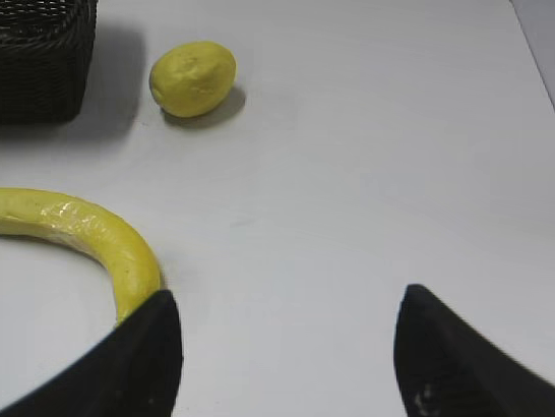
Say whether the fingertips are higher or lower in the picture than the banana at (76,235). Lower.
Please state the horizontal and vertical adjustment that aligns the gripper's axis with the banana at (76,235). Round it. Left: 14 cm; down: 7 cm.
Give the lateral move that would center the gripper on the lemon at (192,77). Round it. Left: 8 cm.
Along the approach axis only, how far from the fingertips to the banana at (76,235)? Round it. Roughly 21 cm.
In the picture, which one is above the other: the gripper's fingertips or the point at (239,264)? The point at (239,264).
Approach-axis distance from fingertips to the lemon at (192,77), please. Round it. Roughly 34 cm.
